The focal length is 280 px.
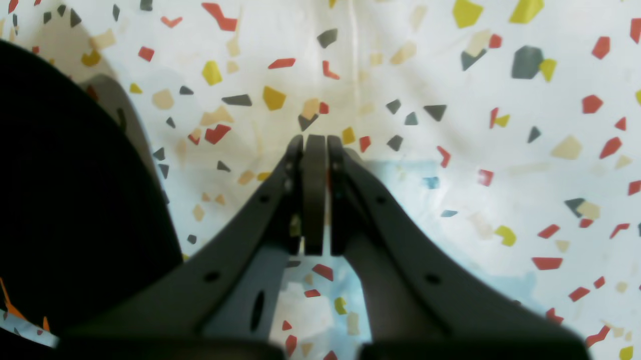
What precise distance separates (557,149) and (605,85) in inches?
1.30

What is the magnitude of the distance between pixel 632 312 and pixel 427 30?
0.614 feet

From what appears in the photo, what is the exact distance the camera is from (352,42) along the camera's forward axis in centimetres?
13.6

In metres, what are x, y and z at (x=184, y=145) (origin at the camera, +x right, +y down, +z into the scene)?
(-0.083, -0.021, 0.166)

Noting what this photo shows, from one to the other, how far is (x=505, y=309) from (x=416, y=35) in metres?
0.12

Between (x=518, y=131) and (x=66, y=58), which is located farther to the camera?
(x=66, y=58)

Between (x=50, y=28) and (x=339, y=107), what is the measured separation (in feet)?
0.59

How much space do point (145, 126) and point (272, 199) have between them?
0.13 metres

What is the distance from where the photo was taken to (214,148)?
16.3 cm

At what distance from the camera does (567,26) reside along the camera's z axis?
120 millimetres

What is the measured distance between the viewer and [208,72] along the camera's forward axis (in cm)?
15.2

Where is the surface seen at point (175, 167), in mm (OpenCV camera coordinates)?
(-91, -8, 171)

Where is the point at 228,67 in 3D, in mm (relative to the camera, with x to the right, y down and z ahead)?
(-50, -62, 149)

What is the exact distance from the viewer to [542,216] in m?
0.14

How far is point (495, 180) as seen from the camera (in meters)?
0.14

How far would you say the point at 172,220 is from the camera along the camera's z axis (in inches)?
6.90

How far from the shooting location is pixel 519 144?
13.6cm

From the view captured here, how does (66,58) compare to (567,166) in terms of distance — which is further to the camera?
(66,58)

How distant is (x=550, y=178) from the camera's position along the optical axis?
13.7 centimetres

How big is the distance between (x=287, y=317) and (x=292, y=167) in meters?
0.13
